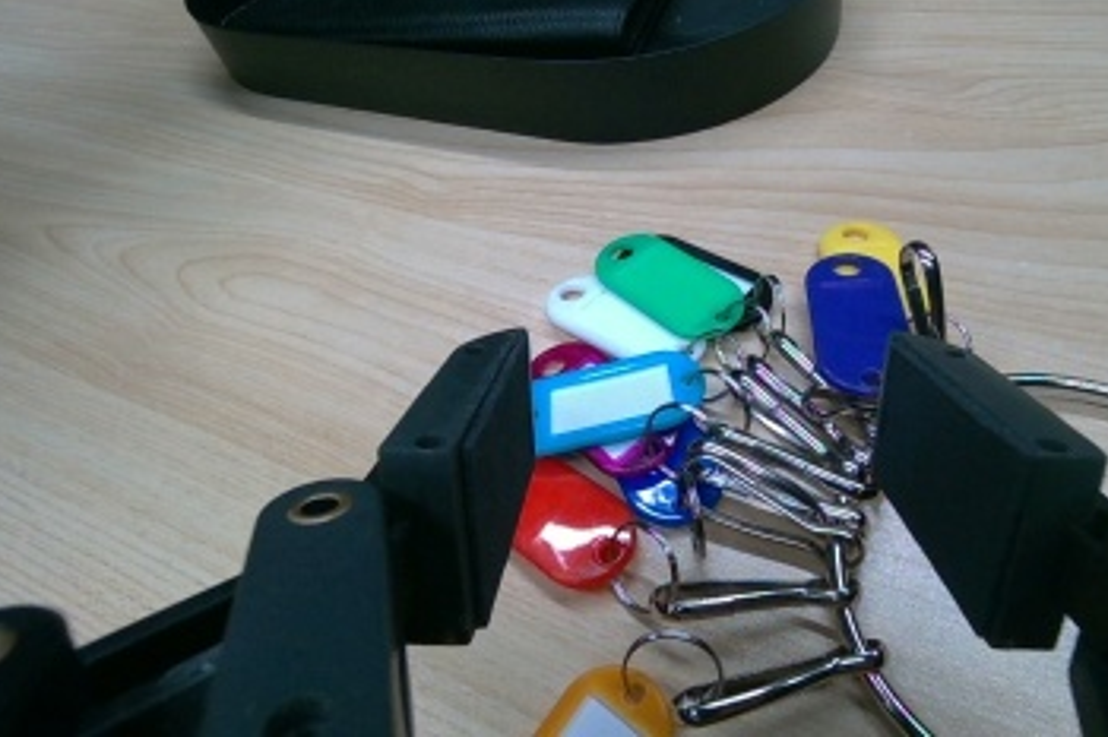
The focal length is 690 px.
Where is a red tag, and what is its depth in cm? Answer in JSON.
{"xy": [571, 539], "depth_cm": 14.0}
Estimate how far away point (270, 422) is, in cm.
17.9
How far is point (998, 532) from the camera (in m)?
0.07
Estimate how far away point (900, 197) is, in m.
0.20
